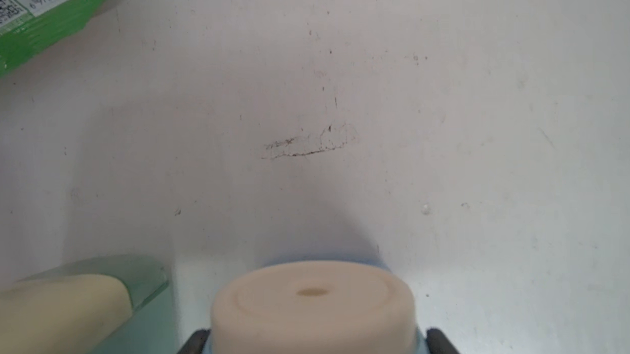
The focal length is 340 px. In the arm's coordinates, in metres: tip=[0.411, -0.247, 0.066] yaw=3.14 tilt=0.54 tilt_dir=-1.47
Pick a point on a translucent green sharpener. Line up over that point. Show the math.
Translucent green sharpener: pixel (6, 351)
Spot straight below the gripper: (304, 278)
Error right in the image ≈ -0.067 m
Error up in the image ≈ 0.005 m (measured parallel to the ground, though from here the point appears below the landing spot)
Image right, in the arm's axes = (cos(yaw), sin(yaw)) = (cos(3.14), sin(3.14)) = (-1.000, 0.002)
Image up, in the arm's axes = (-sin(yaw), cos(yaw)) = (-0.002, -1.000)
Move = error right · image right + error up · image up = -0.067 · (-1.000, 0.002) + 0.005 · (-0.002, -1.000) = (0.067, -0.005) m
New position = tip + move = (0.411, -0.247) + (0.067, -0.005) = (0.478, -0.252) m
Distance to move = √(0.067² + (-0.005)²) = 0.067 m
Already lined up (within 0.02 m)? 0.067 ≥ 0.02, so no
